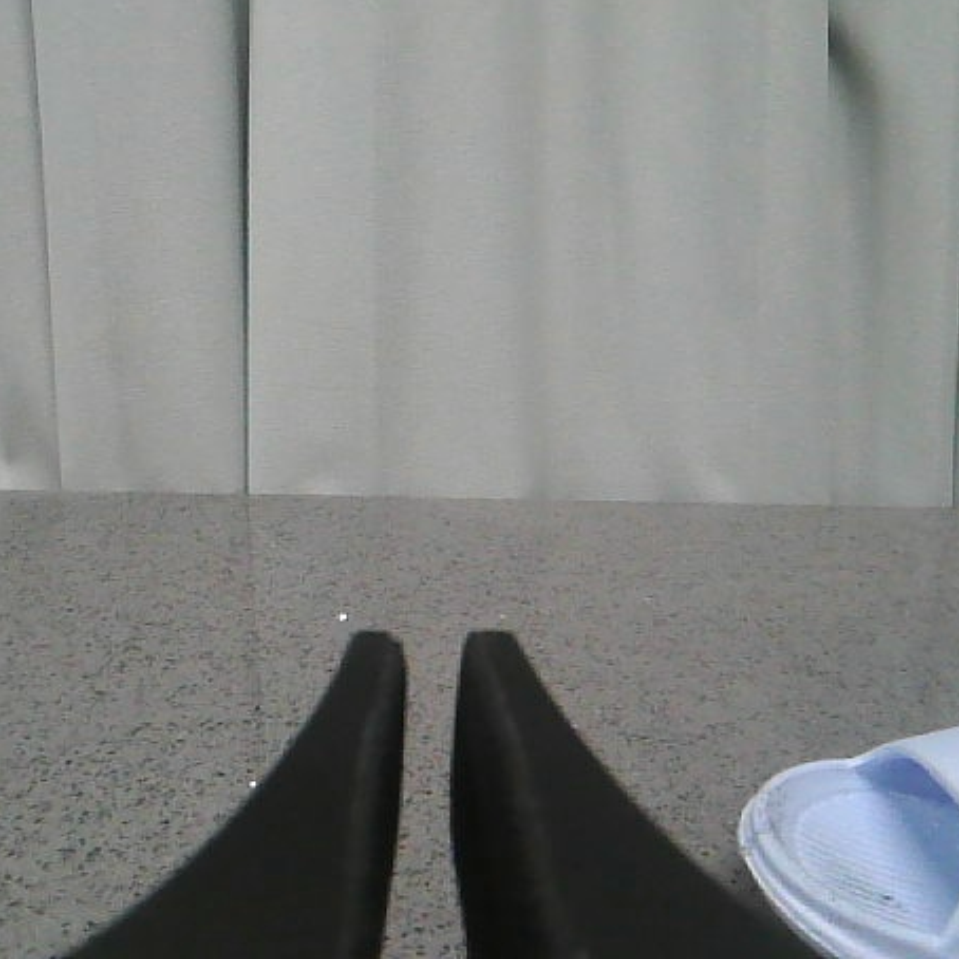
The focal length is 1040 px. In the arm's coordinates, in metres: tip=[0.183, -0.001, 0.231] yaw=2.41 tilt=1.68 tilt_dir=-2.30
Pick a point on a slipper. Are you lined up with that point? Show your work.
Slipper: at (941, 843)
Spot straight below the gripper: below the picture
Error right in the picture: about 0.132 m
Error up in the picture: about 0.128 m
Picture right, in the arm's axes = (cos(yaw), sin(yaw)) = (cos(2.41), sin(2.41)) = (-0.744, 0.668)
Picture up, in the arm's axes = (-sin(yaw), cos(yaw)) = (-0.668, -0.744)
Move = error right * picture right + error up * picture up = 0.132 * (-0.744, 0.668) + 0.128 * (-0.668, -0.744) = (-0.184, -0.007) m
Target = tip + move = (0.183, -0.001) + (-0.184, -0.007) = (-0.001, -0.008) m
Distance to move = sqrt((-0.184)^2 + (-0.007)^2) = 0.184 m
Lined up (within 0.02 m)? 0.184 >= 0.02, so no
